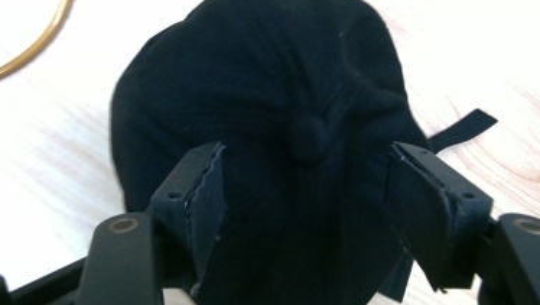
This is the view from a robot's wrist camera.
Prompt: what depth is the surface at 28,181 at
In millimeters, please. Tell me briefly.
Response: The surface at 28,181 has a depth from the camera of 198 millimeters.

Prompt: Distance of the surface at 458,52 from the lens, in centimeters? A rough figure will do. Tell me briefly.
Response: Measured from the camera, the surface at 458,52 is 23 centimeters away.

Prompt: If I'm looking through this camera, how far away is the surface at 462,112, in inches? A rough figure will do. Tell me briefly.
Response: Seen from the camera, the surface at 462,112 lies at a depth of 9 inches.

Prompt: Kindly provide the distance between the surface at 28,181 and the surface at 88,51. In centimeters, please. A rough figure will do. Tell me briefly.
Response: Measured point to point, the surface at 28,181 and the surface at 88,51 are 9 centimeters apart.

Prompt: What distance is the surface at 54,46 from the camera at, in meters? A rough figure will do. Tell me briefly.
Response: Relative to the camera, the surface at 54,46 sits at a depth of 0.20 meters.

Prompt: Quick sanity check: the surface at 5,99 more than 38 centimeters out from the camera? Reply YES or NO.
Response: NO

